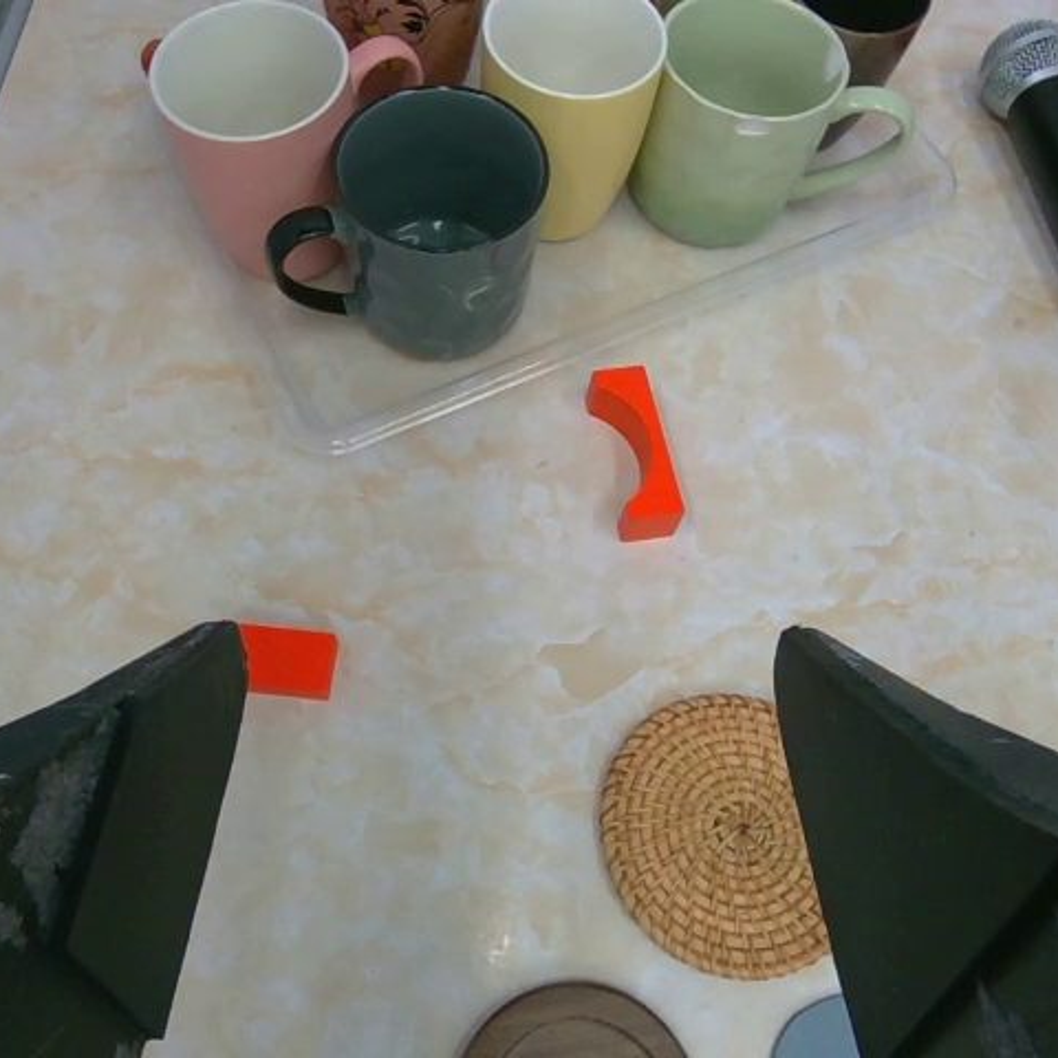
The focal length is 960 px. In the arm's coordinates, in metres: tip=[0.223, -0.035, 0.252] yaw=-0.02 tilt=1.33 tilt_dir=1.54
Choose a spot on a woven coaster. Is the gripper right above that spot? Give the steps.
Woven coaster: at (697, 810)
Going straight down, the gripper lands at: (470, 858)
Gap right in the image ≈ 0.088 m
Gap up in the image ≈ 0.018 m
Image right, in the arm's axes = (cos(yaw), sin(yaw)) = (cos(-0.02), sin(-0.02)) = (1.000, -0.020)
Image up, in the arm's axes = (-sin(yaw), cos(yaw)) = (0.020, 1.000)
Move = gap right * image right + gap up * image up = 0.088 * (1.000, -0.020) + 0.018 * (0.020, 1.000) = (0.088, 0.016) m
Goal = tip + move = (0.223, -0.035) + (0.088, 0.016) = (0.311, -0.019) m
Distance to move = sqrt(0.088^2 + 0.016^2) = 0.089 m
Lined up (within 0.02 m)? 0.089 >= 0.02, so no
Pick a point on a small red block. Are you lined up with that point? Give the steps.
Small red block: at (289, 651)
Going straight down, the gripper lands at: (470, 858)
Gap right in the image ≈ -0.075 m
Gap up in the image ≈ 0.077 m
Image right, in the arm's axes = (cos(yaw), sin(yaw)) = (cos(-0.02), sin(-0.02)) = (1.000, -0.020)
Image up, in the arm's axes = (-sin(yaw), cos(yaw)) = (0.020, 1.000)
Move = gap right * image right + gap up * image up = -0.075 * (1.000, -0.020) + 0.077 * (0.020, 1.000) = (-0.073, 0.079) m
Goal = tip + move = (0.223, -0.035) + (-0.073, 0.079) = (0.150, 0.044) m
Distance to move = sqrt((-0.073)^2 + 0.079^2) = 0.108 m
Lined up (within 0.02 m)? 0.108 >= 0.02, so no
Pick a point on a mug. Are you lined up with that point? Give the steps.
Mug: at (437, 155)
Going straight down, the gripper lands at: (470, 858)
Gap right in the image ≈ -0.022 m
Gap up in the image ≈ 0.297 m
Image right, in the arm's axes = (cos(yaw), sin(yaw)) = (cos(-0.02), sin(-0.02)) = (1.000, -0.020)
Image up, in the arm's axes = (-sin(yaw), cos(yaw)) = (0.020, 1.000)
Move = gap right * image right + gap up * image up = -0.022 * (1.000, -0.020) + 0.297 * (0.020, 1.000) = (-0.016, 0.297) m
Goal = tip + move = (0.223, -0.035) + (-0.016, 0.297) = (0.207, 0.262) m
Distance to move = sqrt((-0.016)^2 + 0.297^2) = 0.297 m
Lined up (within 0.02 m)? 0.297 >= 0.02, so no
